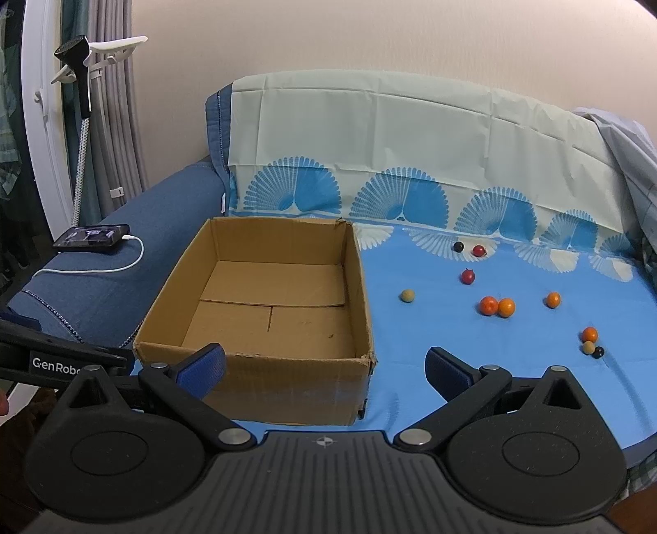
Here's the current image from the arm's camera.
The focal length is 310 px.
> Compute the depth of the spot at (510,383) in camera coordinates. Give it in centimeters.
7.7cm
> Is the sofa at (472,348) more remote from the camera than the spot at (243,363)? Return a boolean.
true
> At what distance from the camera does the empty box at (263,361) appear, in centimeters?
31.0cm
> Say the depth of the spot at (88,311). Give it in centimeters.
35.1cm
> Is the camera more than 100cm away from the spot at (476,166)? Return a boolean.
false
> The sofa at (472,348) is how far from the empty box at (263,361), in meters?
0.366m
